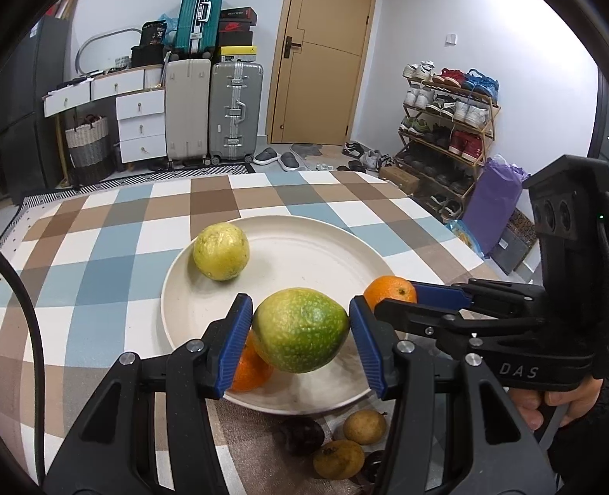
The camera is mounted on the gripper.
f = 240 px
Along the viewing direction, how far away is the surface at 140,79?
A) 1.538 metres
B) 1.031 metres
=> B
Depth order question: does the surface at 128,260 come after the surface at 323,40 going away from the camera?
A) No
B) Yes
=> A
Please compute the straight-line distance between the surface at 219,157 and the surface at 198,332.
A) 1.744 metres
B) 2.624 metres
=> A
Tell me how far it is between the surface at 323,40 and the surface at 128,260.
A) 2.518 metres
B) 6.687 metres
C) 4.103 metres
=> A
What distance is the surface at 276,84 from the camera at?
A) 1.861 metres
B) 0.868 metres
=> A
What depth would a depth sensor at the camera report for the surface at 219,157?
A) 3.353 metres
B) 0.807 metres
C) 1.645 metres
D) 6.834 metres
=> C
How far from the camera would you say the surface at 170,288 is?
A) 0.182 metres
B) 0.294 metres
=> A
